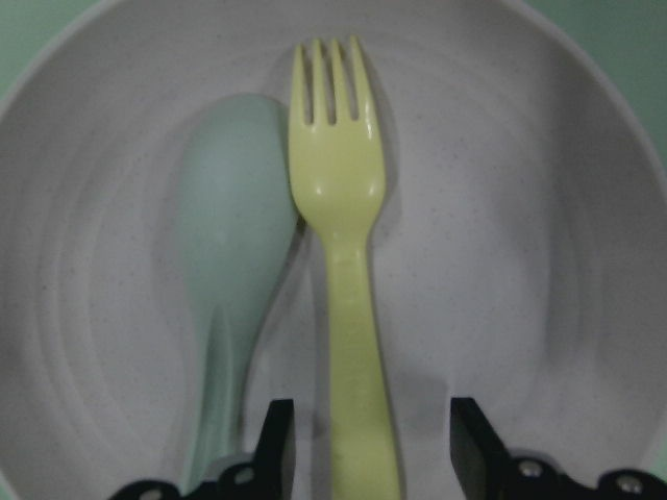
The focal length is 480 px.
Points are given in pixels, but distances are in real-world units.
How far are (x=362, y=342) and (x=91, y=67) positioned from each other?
108 millimetres

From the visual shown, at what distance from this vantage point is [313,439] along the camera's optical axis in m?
0.162

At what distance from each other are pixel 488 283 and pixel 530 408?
4.5cm

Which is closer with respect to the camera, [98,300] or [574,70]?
[574,70]

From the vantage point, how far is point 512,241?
148 mm

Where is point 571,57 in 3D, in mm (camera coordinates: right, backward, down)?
(59, -119, -48)

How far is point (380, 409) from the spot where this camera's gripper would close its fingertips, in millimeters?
13

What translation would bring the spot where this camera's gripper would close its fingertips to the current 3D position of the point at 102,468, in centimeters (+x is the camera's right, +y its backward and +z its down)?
(-9.1, -0.3, 1.6)

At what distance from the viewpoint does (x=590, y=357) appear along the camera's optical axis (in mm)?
153

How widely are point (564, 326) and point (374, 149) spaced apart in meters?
0.082

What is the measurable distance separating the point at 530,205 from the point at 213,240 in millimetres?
93

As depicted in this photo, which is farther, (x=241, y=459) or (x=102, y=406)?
(x=102, y=406)

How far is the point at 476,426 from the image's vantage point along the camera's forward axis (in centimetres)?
13.6

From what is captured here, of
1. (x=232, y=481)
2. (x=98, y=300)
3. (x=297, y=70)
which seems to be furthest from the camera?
(x=98, y=300)

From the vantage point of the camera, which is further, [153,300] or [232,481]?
[153,300]

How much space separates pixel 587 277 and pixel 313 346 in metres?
0.086

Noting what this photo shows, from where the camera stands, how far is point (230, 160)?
0.437 feet

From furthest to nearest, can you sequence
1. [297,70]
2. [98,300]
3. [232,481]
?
[98,300] → [297,70] → [232,481]

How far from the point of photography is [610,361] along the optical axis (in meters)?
0.149

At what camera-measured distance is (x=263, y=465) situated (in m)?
0.116

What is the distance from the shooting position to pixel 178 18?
0.126 m

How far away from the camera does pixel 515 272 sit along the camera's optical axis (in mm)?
150

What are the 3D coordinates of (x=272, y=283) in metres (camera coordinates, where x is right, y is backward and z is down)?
(-0.019, -0.144, 0.010)

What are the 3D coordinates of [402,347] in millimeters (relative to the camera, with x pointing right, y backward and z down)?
(22, -156, 31)

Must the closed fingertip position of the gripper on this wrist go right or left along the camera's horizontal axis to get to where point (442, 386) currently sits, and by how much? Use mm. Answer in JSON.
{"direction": "right", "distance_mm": 23}
